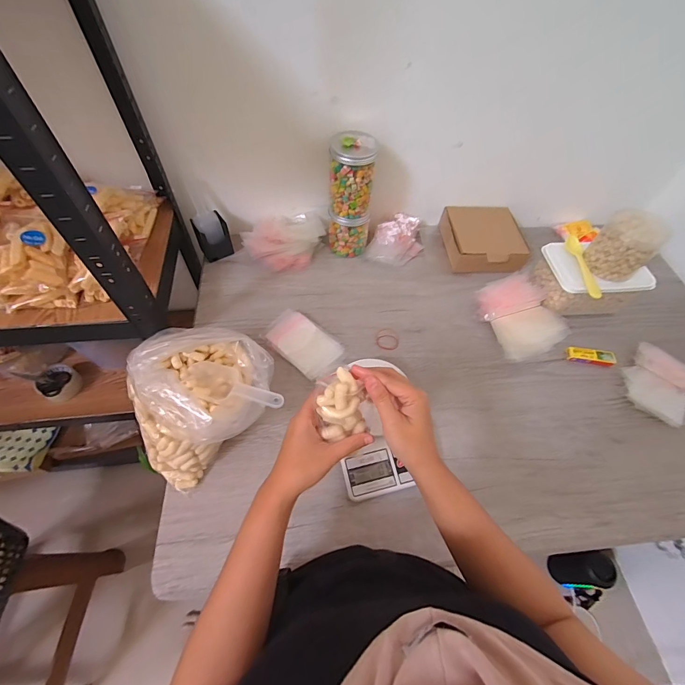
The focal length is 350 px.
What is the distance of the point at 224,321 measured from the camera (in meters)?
0.68

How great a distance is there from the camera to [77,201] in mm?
404

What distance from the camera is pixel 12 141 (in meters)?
0.33

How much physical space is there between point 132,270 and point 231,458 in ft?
1.06

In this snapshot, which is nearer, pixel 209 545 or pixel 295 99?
pixel 209 545

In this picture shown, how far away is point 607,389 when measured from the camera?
0.66m

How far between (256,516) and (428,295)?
555 mm

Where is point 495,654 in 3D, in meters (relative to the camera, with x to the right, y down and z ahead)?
(0.094, 0.190, 0.213)

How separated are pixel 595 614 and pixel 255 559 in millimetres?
1420

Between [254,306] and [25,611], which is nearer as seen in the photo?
[254,306]

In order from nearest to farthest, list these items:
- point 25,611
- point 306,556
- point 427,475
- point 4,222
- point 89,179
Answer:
point 427,475 → point 306,556 → point 4,222 → point 89,179 → point 25,611

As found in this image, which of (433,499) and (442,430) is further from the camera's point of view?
(442,430)

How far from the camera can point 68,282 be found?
0.56 meters

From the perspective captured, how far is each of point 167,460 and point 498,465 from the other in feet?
1.69

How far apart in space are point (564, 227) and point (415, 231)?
1.304ft

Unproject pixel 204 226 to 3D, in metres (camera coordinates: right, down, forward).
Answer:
(-0.291, -0.245, 0.736)

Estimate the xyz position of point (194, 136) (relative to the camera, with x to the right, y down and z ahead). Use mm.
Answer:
(-283, -394, 665)

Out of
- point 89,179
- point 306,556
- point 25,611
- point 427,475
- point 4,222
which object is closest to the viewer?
point 427,475

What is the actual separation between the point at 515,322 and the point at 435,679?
2.032 ft

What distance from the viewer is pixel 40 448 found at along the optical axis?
1.10 meters

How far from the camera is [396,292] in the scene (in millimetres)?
752

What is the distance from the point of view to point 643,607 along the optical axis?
1059mm

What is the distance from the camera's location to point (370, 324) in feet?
2.33
